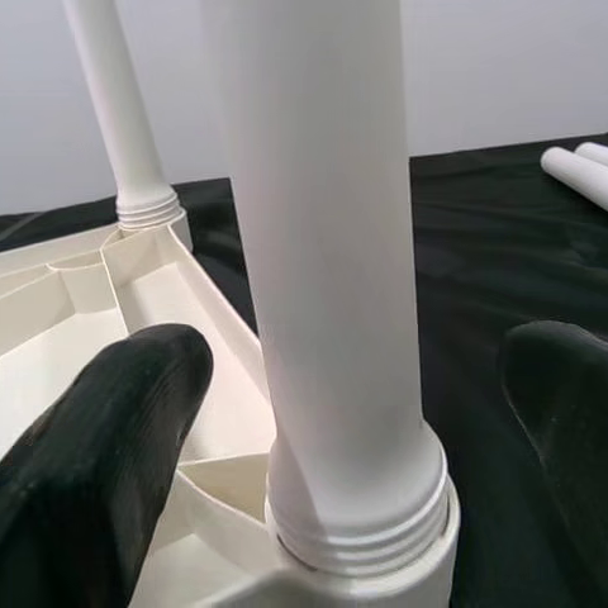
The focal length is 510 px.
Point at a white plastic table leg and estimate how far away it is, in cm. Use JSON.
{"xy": [307, 70], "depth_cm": 8.8}
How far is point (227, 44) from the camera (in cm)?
9.0
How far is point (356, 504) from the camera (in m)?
0.120
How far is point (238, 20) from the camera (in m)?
0.087
